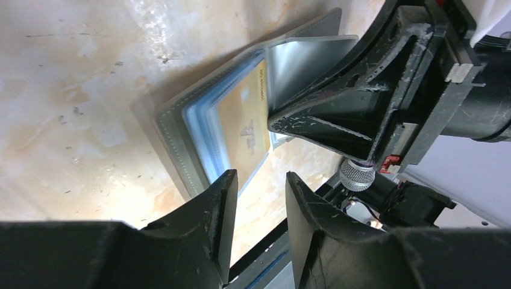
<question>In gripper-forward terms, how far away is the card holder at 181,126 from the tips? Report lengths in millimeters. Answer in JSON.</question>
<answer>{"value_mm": 19}</answer>
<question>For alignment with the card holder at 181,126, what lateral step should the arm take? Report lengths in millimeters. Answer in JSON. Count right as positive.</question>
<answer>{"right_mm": -44}</answer>
